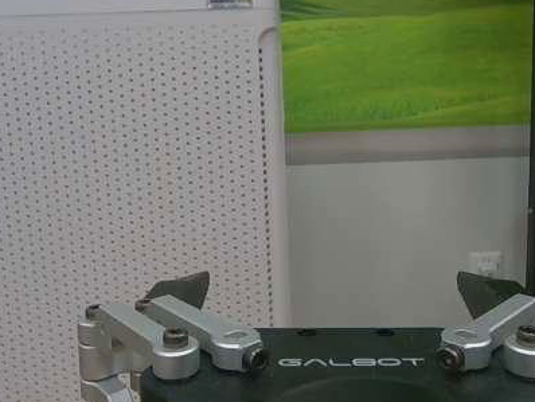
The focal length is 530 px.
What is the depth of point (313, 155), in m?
1.395
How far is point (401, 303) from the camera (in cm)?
145.9
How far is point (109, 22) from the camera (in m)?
0.832
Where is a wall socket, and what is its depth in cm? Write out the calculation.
Pixel: (485, 264)
Edge pixels: (468, 264), (503, 264)
Span in pixels = 503 − 468 = 35 px
True span ≈ 9.5 cm
Depth = focal length × true span ÷ span in pixels = 530 × 9.5 ÷ 35 = 143.9 cm
